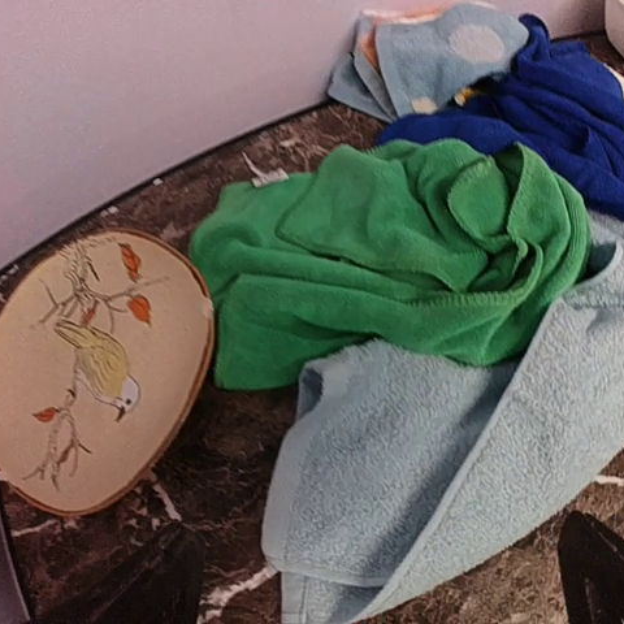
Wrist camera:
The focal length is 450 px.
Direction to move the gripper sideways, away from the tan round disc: right.
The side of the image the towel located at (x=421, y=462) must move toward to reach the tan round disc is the left.
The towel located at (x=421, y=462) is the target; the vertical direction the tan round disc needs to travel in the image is down.
